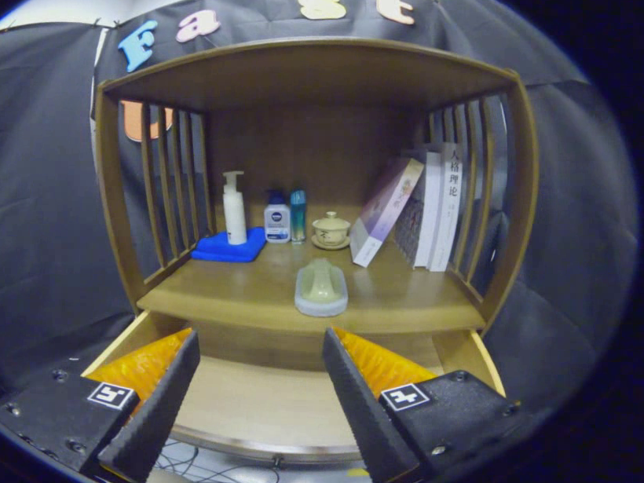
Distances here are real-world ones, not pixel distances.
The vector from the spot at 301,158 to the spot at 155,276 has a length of 42 centimeters.
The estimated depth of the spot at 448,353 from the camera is 34 centimeters.
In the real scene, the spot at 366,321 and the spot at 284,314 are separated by 11 centimeters, point to point.
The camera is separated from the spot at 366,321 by 32 centimeters.
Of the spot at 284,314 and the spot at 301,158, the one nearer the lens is the spot at 284,314.
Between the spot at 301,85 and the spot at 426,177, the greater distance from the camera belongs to the spot at 426,177.
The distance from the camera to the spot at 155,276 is 36 centimeters.
